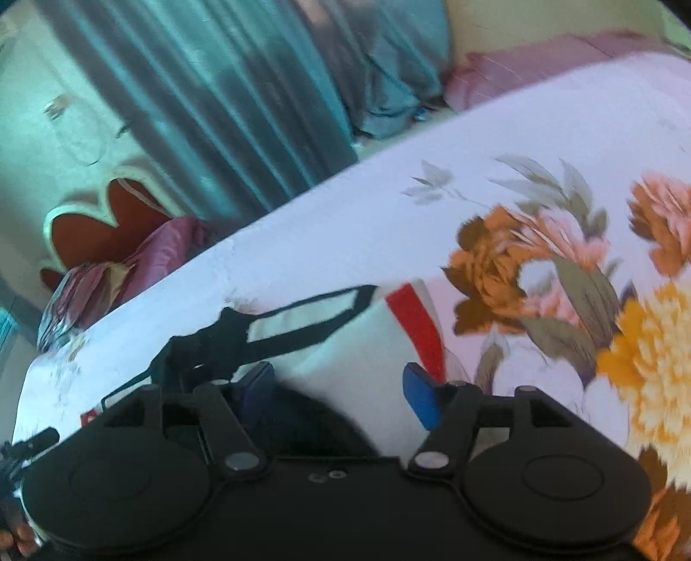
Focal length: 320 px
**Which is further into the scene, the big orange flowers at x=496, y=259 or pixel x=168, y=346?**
Pixel x=168, y=346.

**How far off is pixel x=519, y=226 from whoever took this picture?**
8.5 in.

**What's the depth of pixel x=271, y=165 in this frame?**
52.8 in.

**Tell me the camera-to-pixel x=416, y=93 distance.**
42.1 in.

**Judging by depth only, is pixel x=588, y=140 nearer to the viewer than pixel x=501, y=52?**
Yes.

